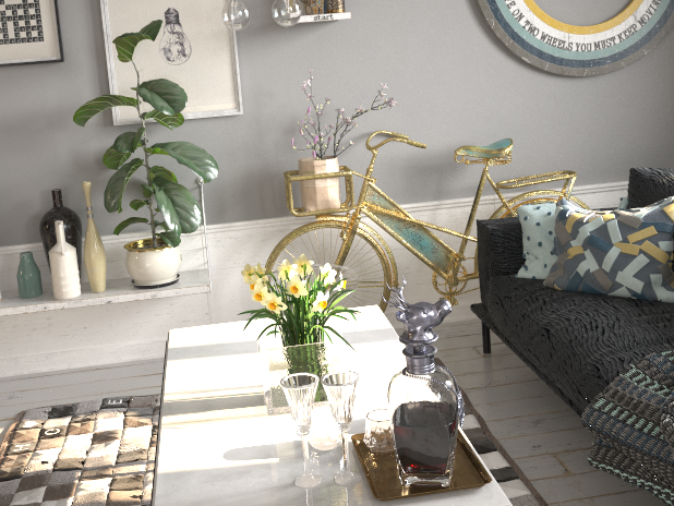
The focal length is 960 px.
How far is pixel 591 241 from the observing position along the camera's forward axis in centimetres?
354

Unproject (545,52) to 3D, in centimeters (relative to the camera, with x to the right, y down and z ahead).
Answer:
(99, -94, 448)

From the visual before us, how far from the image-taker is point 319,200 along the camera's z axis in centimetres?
426

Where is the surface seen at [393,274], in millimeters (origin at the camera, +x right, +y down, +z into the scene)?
(258, 95, 4469)

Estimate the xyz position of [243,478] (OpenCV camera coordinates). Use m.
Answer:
(-0.20, 0.48, 2.15)

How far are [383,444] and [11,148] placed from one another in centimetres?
274

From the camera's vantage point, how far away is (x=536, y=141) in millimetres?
4609

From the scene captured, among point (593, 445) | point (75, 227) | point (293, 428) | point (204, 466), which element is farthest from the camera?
point (75, 227)

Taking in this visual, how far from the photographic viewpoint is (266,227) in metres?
4.51

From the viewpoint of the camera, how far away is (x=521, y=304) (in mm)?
3673

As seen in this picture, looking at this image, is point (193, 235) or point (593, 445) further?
point (193, 235)

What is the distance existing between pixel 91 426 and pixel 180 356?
0.98 meters

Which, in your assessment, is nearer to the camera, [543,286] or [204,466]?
[204,466]

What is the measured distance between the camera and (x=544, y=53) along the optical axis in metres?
4.48

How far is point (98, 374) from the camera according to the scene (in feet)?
14.4

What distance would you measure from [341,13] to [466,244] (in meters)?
1.21

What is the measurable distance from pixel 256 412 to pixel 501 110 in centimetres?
252

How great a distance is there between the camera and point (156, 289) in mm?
4215

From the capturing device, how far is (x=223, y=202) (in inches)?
175

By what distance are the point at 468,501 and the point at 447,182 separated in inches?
109

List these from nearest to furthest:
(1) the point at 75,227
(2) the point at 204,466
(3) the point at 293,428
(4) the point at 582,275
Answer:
(2) the point at 204,466, (3) the point at 293,428, (4) the point at 582,275, (1) the point at 75,227

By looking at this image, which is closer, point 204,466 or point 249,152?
point 204,466

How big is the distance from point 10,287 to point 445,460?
295 cm
